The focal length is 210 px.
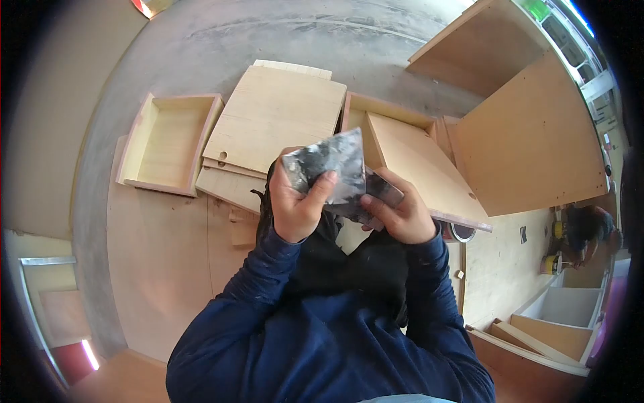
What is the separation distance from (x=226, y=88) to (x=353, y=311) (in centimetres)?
112.3

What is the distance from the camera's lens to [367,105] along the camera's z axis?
31.76 inches

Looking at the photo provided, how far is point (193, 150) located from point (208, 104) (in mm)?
203

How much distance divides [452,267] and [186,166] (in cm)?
127.2

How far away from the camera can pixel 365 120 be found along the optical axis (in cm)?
77.0

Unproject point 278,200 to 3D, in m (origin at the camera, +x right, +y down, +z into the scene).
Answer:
(-0.056, 0.000, 0.267)

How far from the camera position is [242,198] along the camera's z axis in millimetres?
718

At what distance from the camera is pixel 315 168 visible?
0.848 feet

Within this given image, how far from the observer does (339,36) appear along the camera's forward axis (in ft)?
3.163

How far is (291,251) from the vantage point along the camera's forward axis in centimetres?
28.6

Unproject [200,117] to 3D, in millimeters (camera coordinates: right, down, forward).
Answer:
(-492, -337, 699)

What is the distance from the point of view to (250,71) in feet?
2.495

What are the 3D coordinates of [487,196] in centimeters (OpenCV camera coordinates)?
(84.1, -1.7, 79.4)

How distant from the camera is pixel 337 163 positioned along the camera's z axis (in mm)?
258

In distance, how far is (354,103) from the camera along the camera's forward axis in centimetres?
79.5
